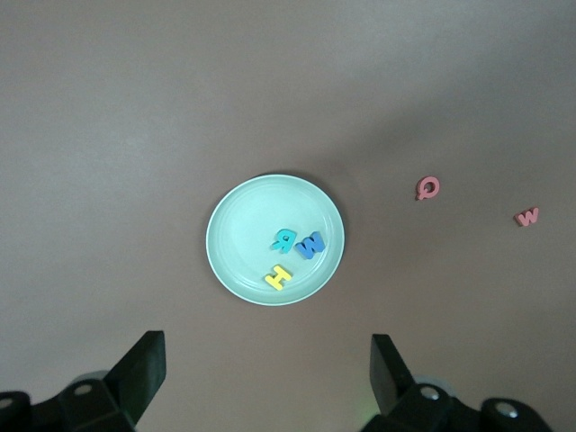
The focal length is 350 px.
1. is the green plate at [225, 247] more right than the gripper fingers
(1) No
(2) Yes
1
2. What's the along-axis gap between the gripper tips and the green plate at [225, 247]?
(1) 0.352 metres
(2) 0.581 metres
1
